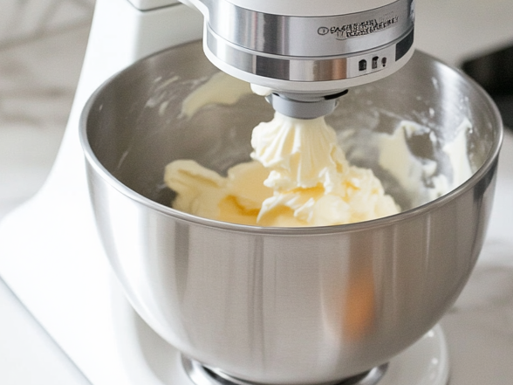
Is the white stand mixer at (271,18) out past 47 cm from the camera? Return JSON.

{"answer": true}

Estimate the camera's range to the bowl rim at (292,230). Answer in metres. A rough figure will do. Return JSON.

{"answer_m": 0.92}

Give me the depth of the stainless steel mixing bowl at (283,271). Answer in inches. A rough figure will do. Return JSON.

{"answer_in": 37}

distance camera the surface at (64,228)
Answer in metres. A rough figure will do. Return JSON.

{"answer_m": 1.12}

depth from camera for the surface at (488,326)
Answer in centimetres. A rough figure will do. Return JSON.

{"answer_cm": 114}

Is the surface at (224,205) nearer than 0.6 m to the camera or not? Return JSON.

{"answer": false}

